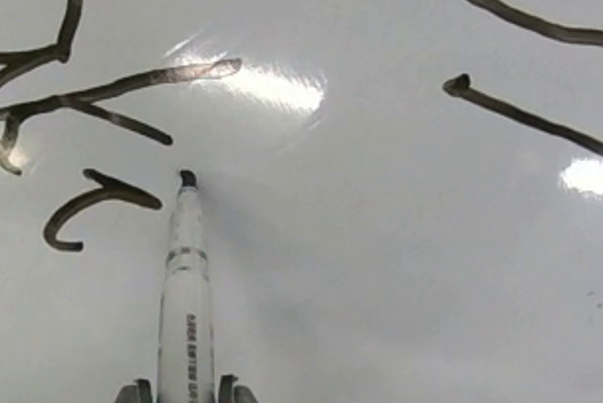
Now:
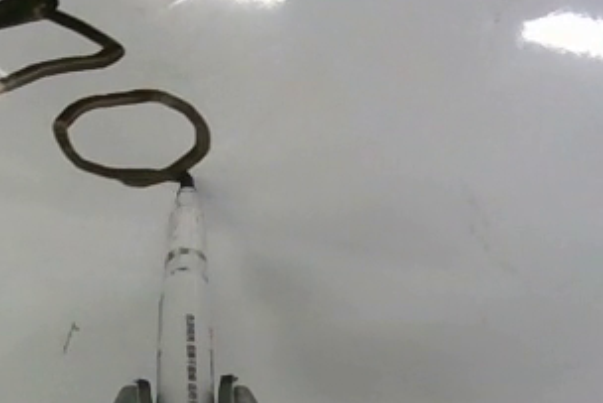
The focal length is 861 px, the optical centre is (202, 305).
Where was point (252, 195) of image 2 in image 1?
out of view
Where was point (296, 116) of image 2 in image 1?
[398, 371]
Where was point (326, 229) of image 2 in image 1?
out of view
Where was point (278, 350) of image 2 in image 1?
out of view
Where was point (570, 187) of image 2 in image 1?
out of view
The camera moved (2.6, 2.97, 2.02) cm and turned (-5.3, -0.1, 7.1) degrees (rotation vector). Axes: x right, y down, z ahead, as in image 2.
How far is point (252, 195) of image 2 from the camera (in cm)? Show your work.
Same point in image 1: out of view, so can't triangulate
Estimated depth ≈ 18.8 cm
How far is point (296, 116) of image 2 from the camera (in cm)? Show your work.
Same point in image 1: (398, 371)
Lens distortion: small
With the camera's turn undone = (398, 371) rotated by (5.3, 0.1, -7.1) degrees = (401, 267)
Parallax in y = 267 − 116 = 151 px
Pixels from centre = 267 − 305 = -38 px
Depth = (focal length × move down − pixels from centre × move ahead) / parallax = (861 × 2.97 − (-38) × 2.02) / 151 = (2557.17 − (-76.76)) / 151 = 2633.93 / 151 = 17.4 cm
